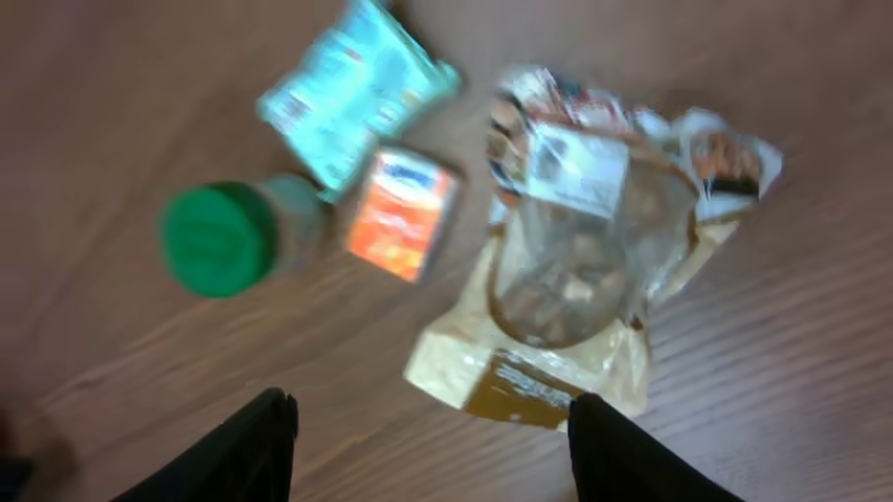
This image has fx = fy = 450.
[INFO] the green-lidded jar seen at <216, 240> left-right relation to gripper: Left
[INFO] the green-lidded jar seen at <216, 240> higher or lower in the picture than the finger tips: Higher
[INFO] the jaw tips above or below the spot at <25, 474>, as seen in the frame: Above
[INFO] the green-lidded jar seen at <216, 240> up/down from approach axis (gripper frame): Down by 30 mm
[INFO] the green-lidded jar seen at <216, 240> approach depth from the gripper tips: 160 mm
